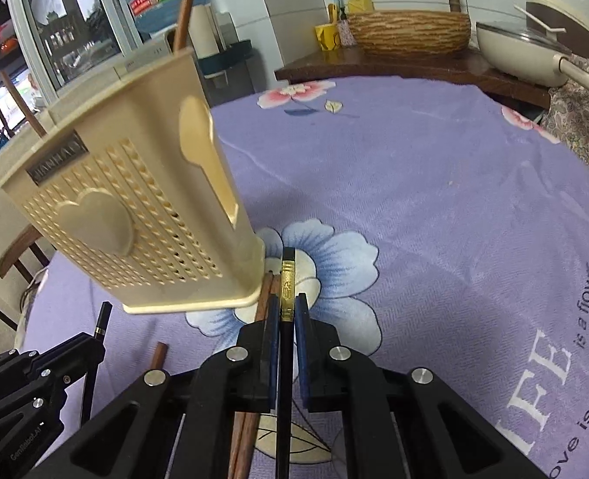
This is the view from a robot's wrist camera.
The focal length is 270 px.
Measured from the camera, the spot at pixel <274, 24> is 0.658 m away.
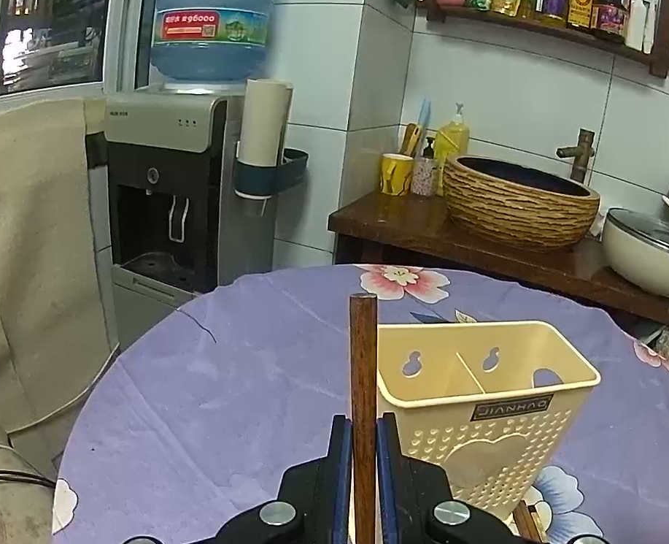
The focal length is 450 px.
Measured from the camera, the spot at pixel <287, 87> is 0.802 m away.
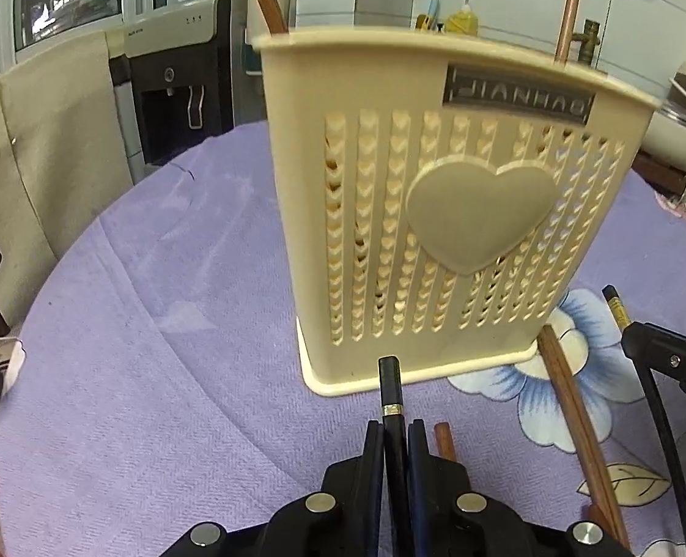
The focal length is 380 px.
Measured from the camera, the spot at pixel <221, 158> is 0.401 m away.
